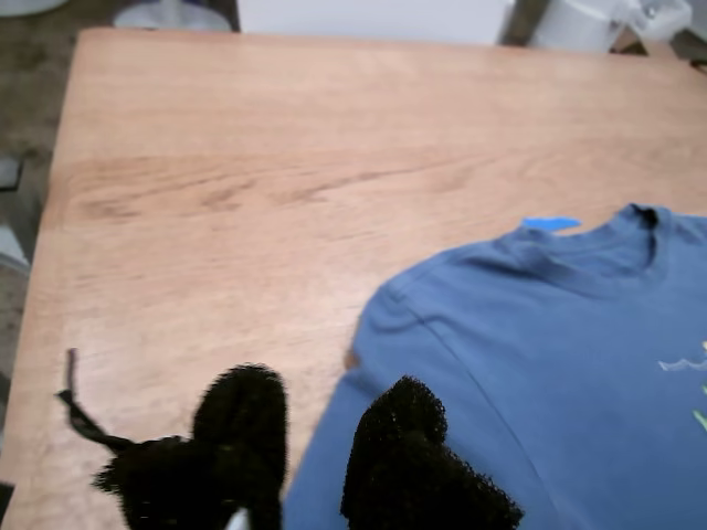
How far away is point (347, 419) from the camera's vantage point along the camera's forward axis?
0.792ft

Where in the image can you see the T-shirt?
(552, 366)

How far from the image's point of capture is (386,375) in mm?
256

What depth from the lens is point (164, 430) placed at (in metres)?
0.225
